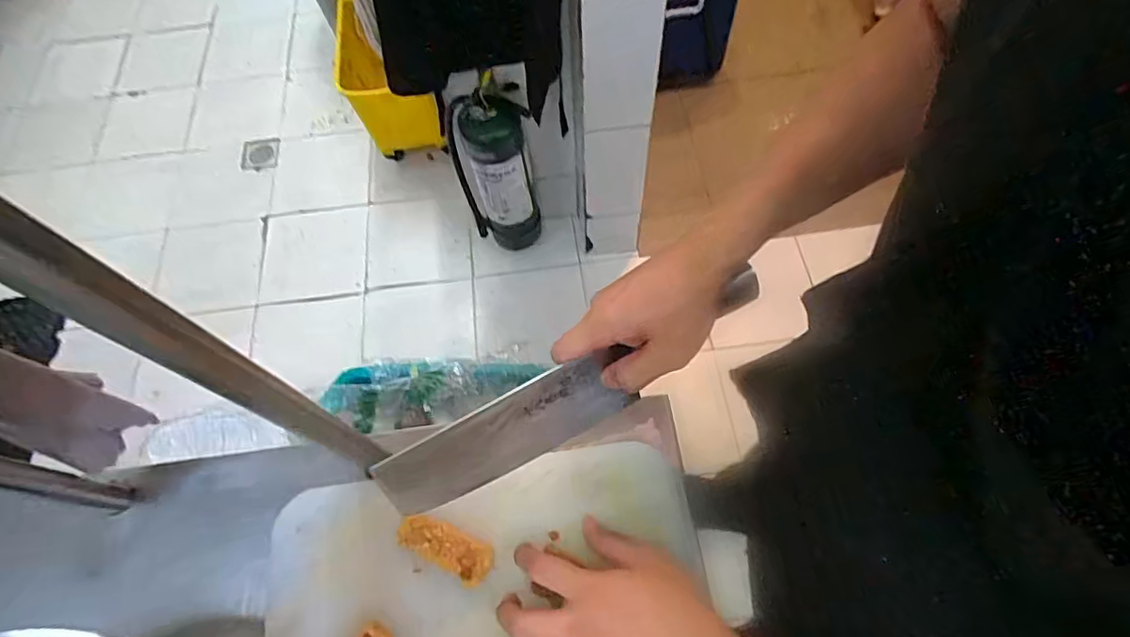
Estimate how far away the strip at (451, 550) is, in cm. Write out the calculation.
Endpoints: (402, 518), (489, 571)
Real span ~ 8.3 cm
Apparent span = sqrt((489 - 402)**2 + (571 - 518)**2) = 102 px
Focal length ~ 580 px
Distance = focal length * real span / apparent span = 580 * 8.3 / 102 = 47.2 cm
